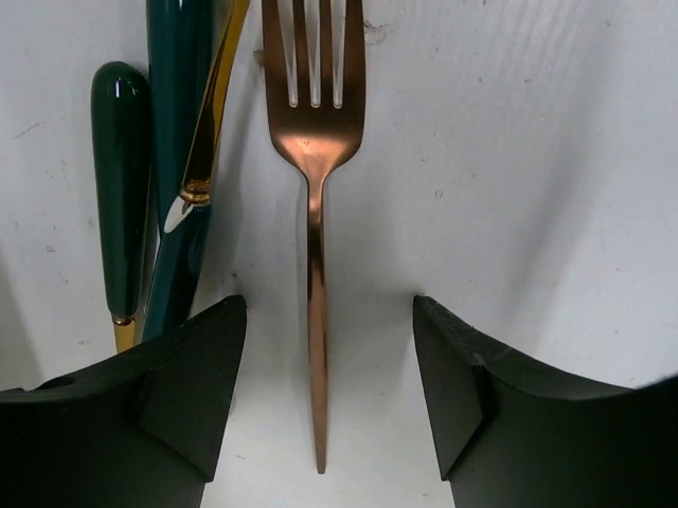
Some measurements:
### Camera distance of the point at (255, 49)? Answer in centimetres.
10.4 centimetres

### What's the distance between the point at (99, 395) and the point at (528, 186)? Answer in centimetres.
11.8 centimetres

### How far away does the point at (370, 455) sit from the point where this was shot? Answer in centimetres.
19.9 centimetres

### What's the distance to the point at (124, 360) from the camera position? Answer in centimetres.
8.7 centimetres

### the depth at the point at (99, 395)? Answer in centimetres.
6.3 centimetres

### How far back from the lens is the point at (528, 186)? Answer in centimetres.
12.3 centimetres

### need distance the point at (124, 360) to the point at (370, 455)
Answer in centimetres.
14.6 centimetres

